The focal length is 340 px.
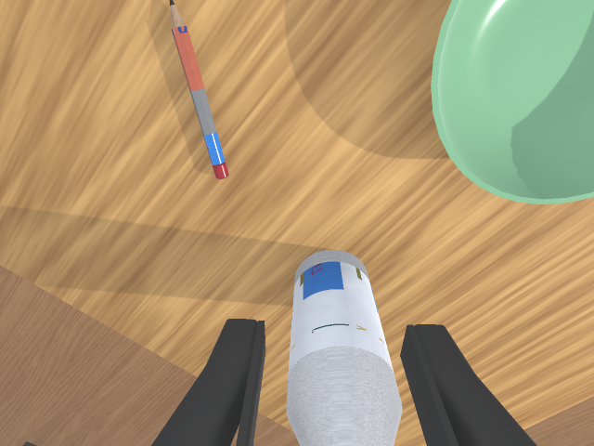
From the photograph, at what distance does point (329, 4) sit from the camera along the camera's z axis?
169 millimetres

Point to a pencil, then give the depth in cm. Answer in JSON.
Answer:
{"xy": [198, 92], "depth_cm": 18.3}

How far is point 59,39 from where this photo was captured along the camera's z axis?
181 mm

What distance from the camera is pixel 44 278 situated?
0.26 m

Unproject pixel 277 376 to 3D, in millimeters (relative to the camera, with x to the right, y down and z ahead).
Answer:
(-17, 136, 296)

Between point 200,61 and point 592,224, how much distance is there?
26.5 cm

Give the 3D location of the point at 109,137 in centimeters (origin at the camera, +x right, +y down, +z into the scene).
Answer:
(-11.4, -5.2, 20.4)

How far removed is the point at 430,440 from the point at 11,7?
0.26m

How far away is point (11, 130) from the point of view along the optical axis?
0.670ft

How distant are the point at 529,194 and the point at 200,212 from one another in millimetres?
193

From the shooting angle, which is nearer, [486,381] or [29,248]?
[29,248]

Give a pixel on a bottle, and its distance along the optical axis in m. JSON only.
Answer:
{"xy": [339, 358], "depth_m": 0.152}

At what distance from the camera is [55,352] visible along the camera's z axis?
54.64 inches

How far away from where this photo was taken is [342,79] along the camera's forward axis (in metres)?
0.18

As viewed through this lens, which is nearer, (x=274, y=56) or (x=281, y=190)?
(x=274, y=56)

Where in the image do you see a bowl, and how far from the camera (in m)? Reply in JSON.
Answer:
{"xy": [518, 97], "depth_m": 0.182}

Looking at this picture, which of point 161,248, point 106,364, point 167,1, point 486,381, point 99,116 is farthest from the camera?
point 106,364

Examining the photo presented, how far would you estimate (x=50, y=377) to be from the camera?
57.50 inches

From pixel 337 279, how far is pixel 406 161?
0.273 ft

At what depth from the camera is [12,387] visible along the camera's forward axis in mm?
1501
